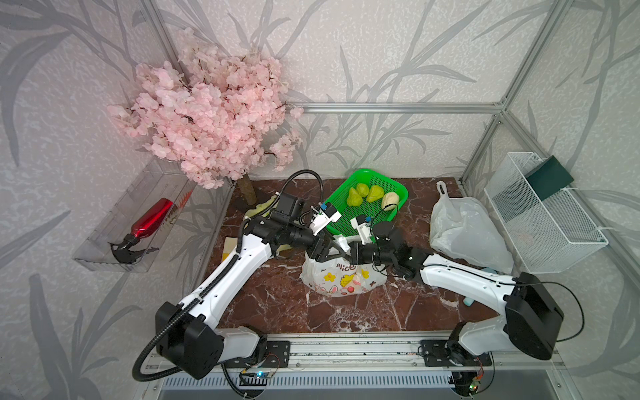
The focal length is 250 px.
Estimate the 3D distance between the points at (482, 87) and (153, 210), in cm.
116.3
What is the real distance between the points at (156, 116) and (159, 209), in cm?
24.9
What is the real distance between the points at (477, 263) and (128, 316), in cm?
113.6
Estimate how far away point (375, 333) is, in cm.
80.3
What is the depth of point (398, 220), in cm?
107.7
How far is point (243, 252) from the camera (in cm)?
49.4
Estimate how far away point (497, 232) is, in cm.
94.5
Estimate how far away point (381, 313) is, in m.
0.830
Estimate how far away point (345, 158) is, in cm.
118.5
